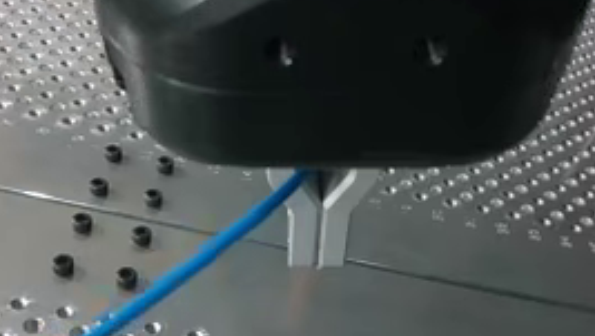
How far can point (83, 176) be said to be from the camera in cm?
36.8

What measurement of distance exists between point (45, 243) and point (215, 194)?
3.83 inches

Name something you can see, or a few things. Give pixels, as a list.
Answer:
- blue cable (154, 285)

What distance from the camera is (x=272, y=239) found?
36.4cm

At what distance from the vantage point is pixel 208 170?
0.398 m

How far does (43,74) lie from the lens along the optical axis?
43.4 centimetres

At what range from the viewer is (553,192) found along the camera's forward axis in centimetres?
46.2

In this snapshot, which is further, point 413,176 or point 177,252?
point 413,176

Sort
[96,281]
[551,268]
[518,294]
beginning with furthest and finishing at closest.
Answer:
[551,268], [518,294], [96,281]

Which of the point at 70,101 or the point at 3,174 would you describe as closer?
the point at 3,174

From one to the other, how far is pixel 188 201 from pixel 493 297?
0.175 meters

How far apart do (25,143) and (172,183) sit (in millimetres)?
86

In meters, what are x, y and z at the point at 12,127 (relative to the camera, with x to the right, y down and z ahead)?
(-0.164, -0.023, 0.386)

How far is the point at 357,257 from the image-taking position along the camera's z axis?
369 millimetres

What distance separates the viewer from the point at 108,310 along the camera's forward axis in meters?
0.303

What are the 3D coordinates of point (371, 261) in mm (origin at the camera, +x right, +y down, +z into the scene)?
(40, 51, 368)

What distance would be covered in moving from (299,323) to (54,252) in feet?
0.407

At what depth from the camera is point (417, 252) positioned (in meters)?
0.383
